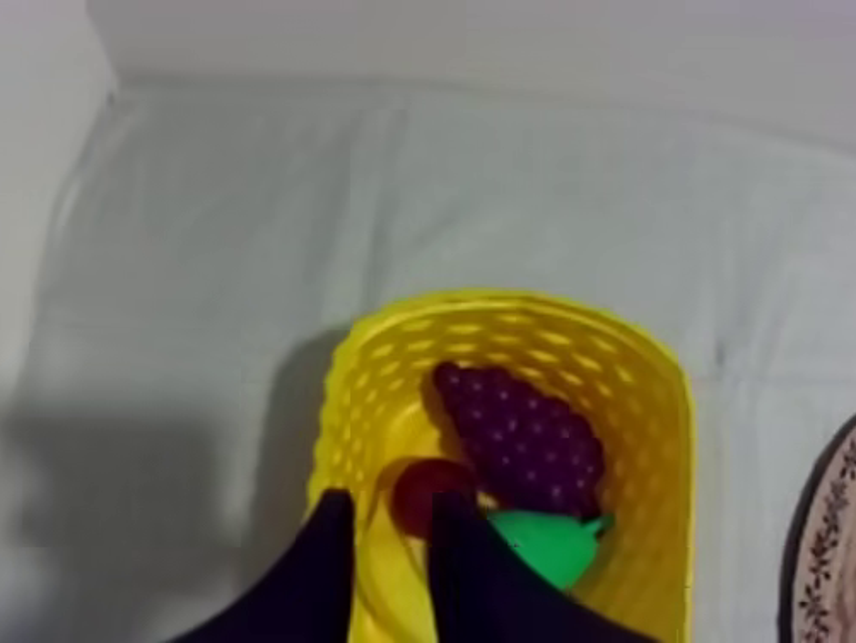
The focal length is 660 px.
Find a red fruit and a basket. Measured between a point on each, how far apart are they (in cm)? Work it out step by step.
Red fruit: pixel (410, 489), depth ~ 37.9 cm
Basket: pixel (586, 358), depth ~ 36.9 cm
Difference in the image plane ~ 12.7 cm
Depth difference = 37.9 - 36.9 = 1.0 cm
Straight-line distance = sqrt(difference in the image plane**2 + depth difference**2) = sqrt(12.7**2 + 1.0**2) = 12.7 cm
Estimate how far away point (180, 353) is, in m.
0.45
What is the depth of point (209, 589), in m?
0.39
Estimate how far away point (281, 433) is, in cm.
42.2
